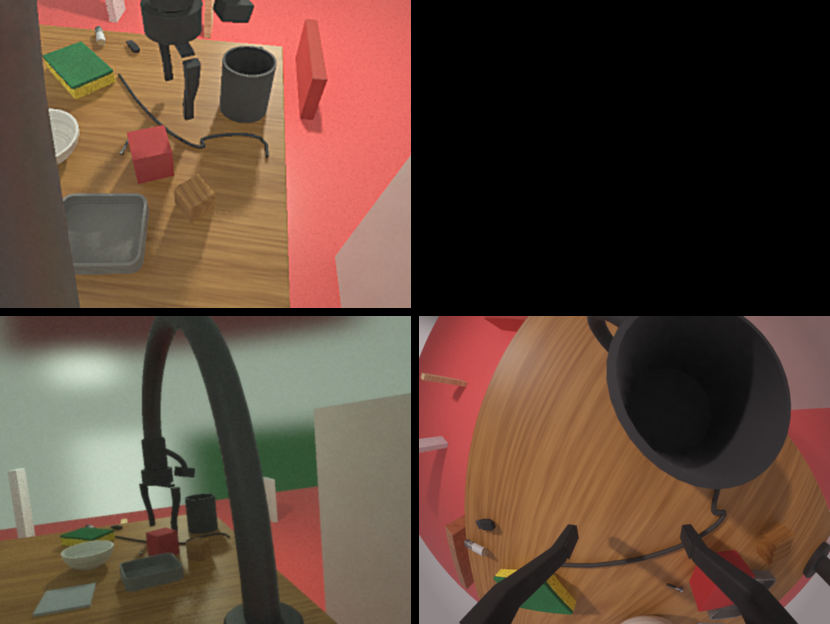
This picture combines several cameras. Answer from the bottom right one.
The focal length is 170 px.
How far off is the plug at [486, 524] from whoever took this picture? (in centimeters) About 14.8 centimeters
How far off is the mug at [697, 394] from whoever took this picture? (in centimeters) About 11.3 centimeters
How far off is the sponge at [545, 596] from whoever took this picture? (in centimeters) About 14.5 centimeters
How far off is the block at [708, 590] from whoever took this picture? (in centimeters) About 10.9 centimeters
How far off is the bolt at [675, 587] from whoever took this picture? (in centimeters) About 15.4 centimeters
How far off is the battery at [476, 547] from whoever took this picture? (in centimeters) About 15.8 centimeters
